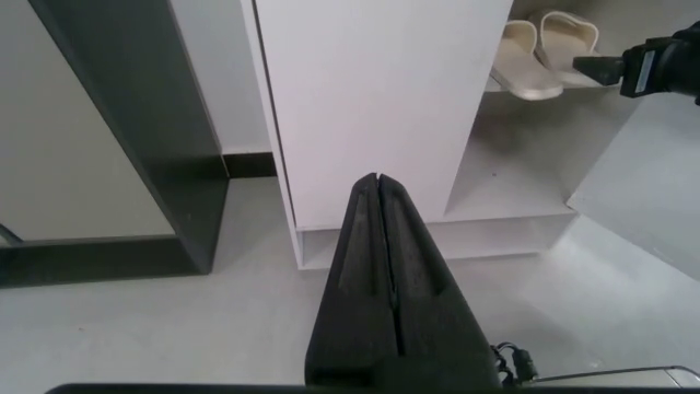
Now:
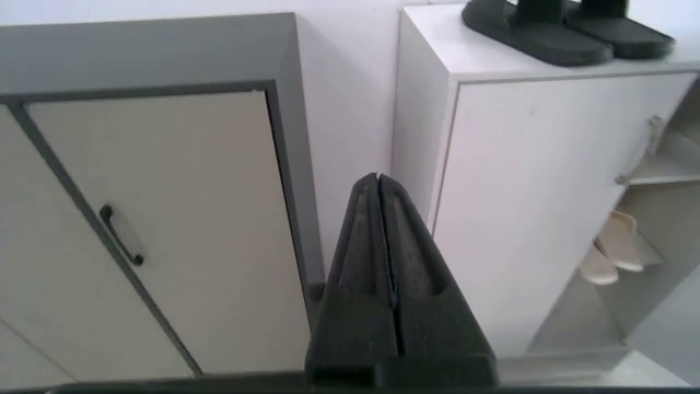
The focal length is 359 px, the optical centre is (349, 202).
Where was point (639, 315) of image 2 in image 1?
[586, 164]
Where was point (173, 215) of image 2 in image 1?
out of view
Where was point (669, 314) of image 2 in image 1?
[623, 150]
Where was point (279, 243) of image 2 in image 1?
out of view
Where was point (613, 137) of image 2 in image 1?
out of view
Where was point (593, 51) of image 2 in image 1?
out of view
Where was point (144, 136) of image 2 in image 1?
out of view
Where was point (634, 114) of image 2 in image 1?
out of view
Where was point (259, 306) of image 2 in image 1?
[32, 112]
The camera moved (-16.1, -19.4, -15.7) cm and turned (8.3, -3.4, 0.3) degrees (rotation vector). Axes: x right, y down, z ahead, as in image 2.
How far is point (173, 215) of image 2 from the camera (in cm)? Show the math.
Same point in image 1: out of view, so can't triangulate
Depth ≈ 41.2 cm
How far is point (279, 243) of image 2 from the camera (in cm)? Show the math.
Same point in image 1: out of view, so can't triangulate
Depth ≈ 45.0 cm
